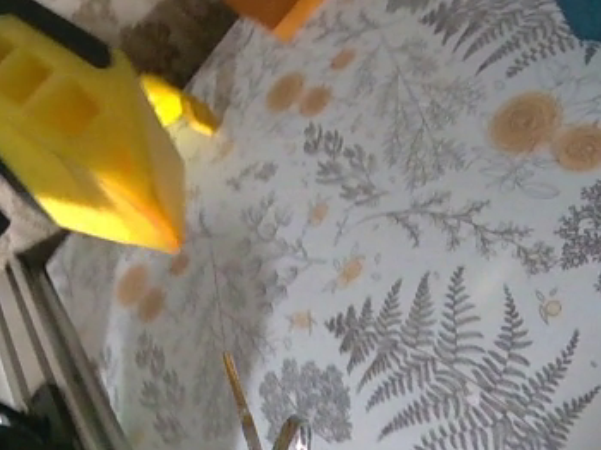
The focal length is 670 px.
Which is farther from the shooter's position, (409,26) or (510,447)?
(409,26)

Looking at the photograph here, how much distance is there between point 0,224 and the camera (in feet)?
0.591

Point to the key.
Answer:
(248, 423)

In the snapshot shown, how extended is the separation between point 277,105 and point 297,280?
0.562ft

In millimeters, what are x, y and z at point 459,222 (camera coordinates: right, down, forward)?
(89, -1, 384)

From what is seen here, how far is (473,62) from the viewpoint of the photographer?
17.16 inches

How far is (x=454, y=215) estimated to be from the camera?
38.8 centimetres

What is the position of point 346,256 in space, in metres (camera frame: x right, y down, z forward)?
(0.028, 0.020, 0.423)

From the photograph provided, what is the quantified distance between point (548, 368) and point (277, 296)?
0.601ft

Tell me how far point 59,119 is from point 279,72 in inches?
17.93

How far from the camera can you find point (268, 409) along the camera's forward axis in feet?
1.319

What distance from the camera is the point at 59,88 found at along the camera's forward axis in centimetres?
12.9

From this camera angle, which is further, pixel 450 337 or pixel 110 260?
pixel 110 260

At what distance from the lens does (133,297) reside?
1.779ft

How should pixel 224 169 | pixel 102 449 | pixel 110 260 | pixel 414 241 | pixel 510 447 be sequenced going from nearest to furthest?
pixel 510 447
pixel 414 241
pixel 102 449
pixel 224 169
pixel 110 260

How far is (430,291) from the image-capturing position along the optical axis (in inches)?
14.70

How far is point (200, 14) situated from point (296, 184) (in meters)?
0.324

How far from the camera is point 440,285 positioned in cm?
37.1
